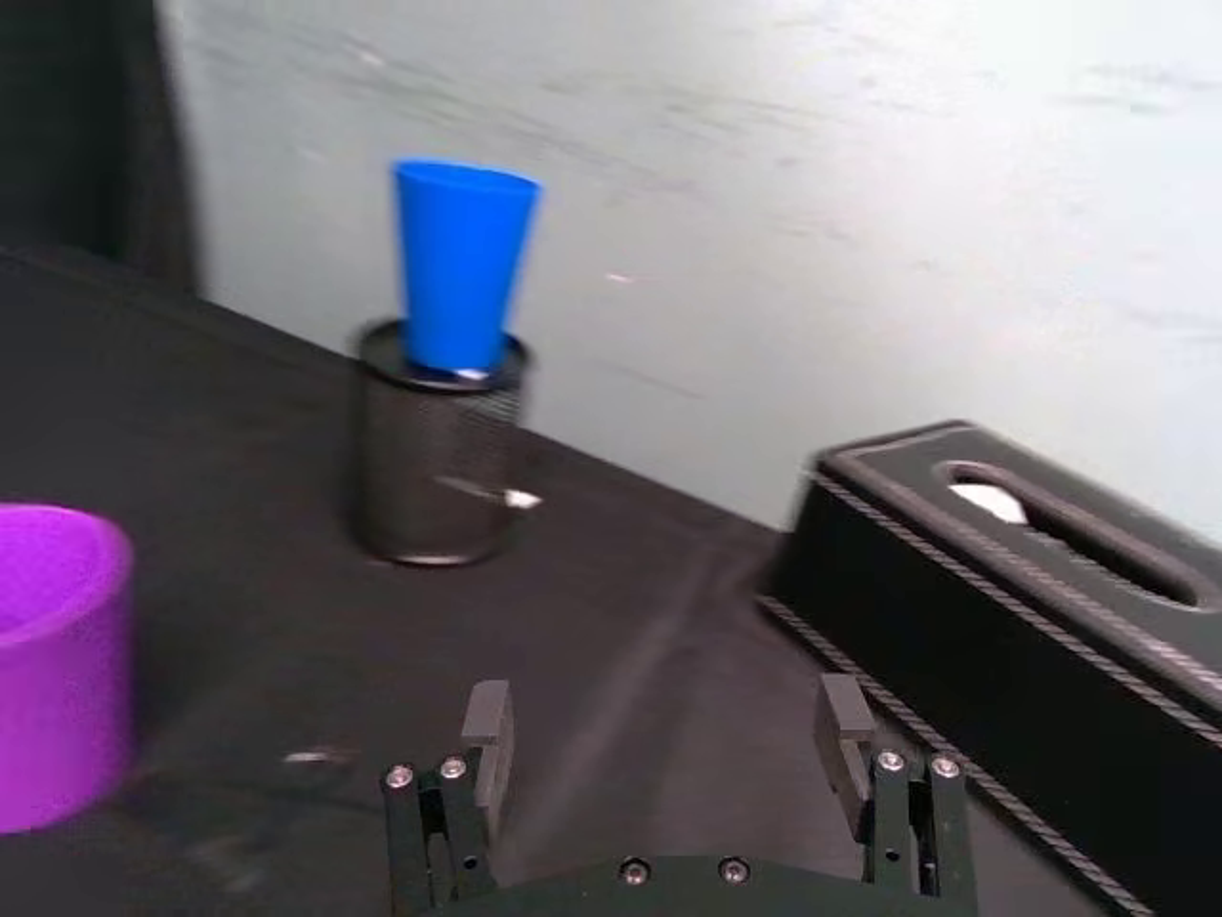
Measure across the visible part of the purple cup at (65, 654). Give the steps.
True size ≈ 9.4 cm
Edge pixels: (65, 509), (65, 818)
Size in pixels = 818 − 509 = 309 px
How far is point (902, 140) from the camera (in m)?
0.573
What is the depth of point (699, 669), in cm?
33.8
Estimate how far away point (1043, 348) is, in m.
0.579
